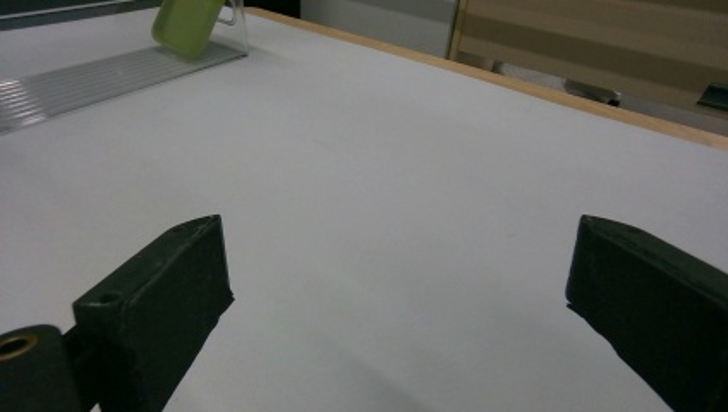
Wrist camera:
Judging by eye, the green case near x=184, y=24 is 35.4 centimetres from the camera.
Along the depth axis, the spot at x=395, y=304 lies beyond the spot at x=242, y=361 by 2.6 centimetres.
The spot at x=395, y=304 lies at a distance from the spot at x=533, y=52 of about 140.1 centimetres.
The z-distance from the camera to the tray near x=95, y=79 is 31.2 centimetres.
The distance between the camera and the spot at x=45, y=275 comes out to 18.2 centimetres.
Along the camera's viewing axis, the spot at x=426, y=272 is 19.9 centimetres out.
